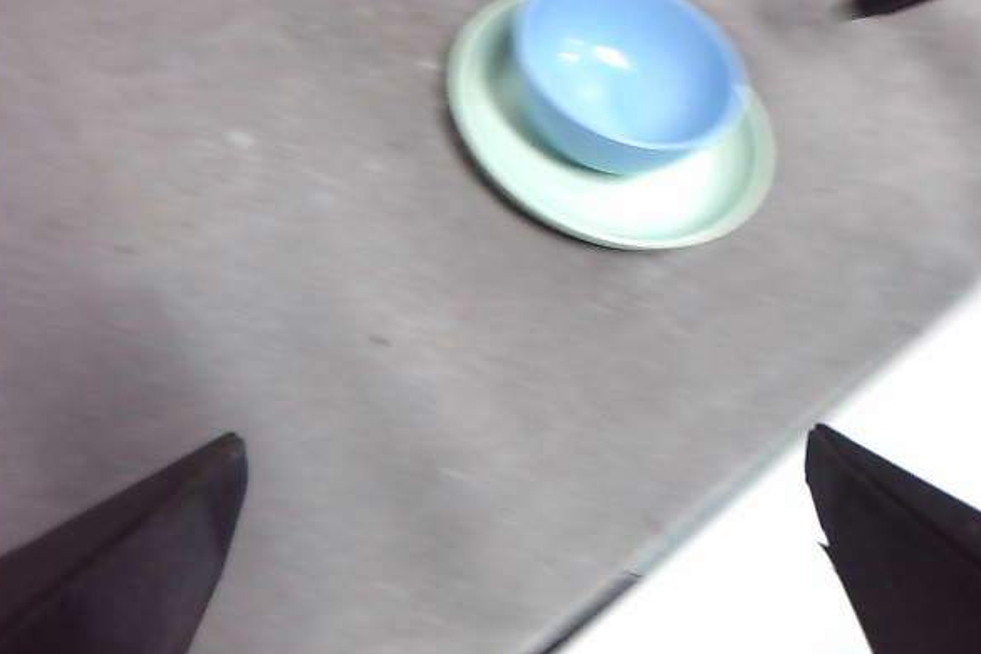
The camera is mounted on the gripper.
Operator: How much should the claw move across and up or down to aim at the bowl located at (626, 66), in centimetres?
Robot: 6.1cm to the right, 2.1cm up.
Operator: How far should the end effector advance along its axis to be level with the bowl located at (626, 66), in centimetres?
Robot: About 39.5cm.
